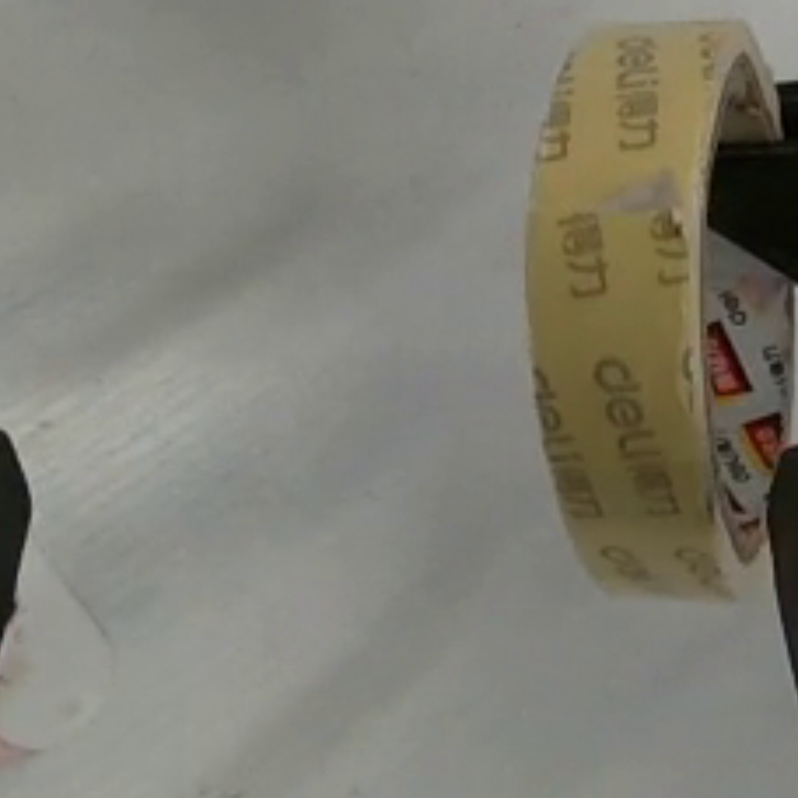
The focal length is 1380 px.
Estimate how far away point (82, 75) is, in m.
0.278
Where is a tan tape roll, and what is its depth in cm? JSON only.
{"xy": [656, 320], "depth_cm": 14.5}
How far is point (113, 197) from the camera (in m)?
0.284
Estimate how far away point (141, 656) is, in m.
0.294
